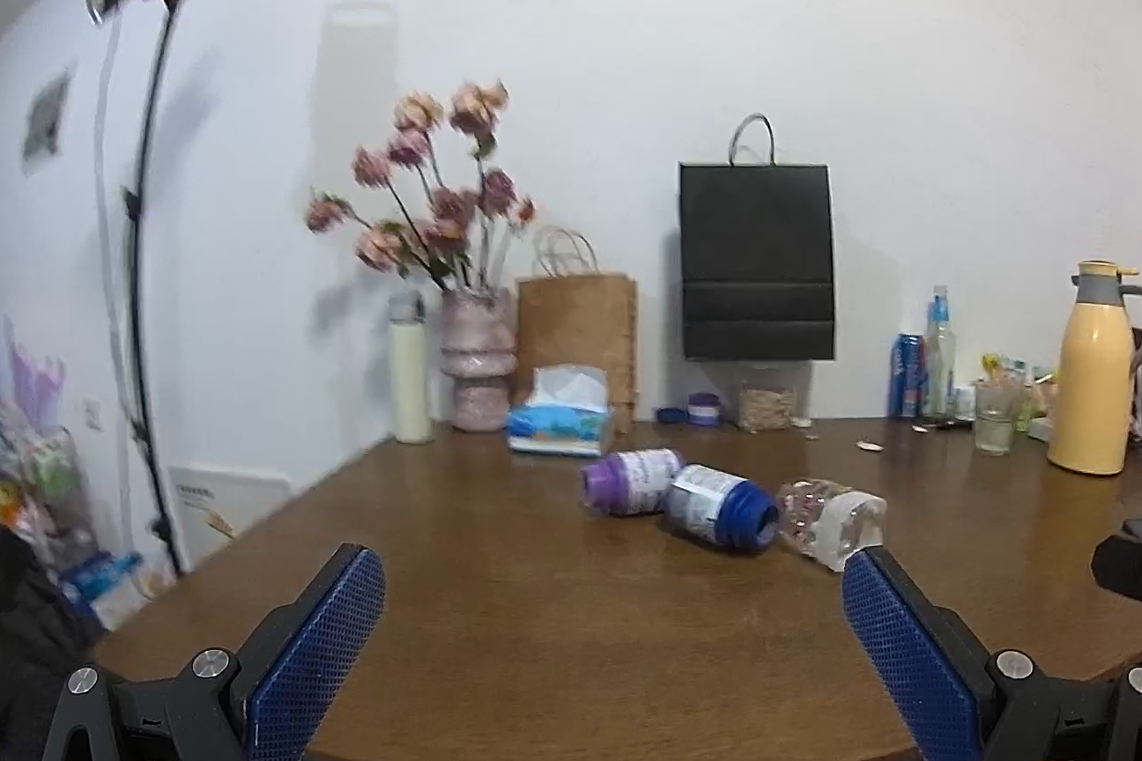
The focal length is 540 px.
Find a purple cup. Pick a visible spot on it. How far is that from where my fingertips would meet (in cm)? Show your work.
Where the fingertips would meet: at (609, 533), depth ≈ 13.1 cm
Purple cup: at (628, 480), depth ≈ 52.3 cm
Forward = object depth − fingertip depth = 52.3 − 13.1 = 39.2 cm
Right of the fingertips ≈ 1.8 cm
Down from the fingertips ≈ 5.1 cm
Distance = √(forward² + right² + down²) = √(39.2² + 1.8² + 5.1²) = 39.6 cm
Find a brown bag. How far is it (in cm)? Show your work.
Position in the image: (577, 336)
Edges: (518, 355), (637, 355)
Span in pixels = 637 − 518 = 119 px
True span ≈ 20.7 cm
Depth = focal length × true span / span in pixels = 540 × 20.7 / 119 = 93.9 cm
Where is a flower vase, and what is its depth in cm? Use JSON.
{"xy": [479, 372], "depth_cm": 87.1}
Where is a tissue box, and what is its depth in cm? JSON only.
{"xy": [560, 425], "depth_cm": 74.8}
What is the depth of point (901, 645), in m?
0.080
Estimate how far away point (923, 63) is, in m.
0.843
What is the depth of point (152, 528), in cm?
68.3
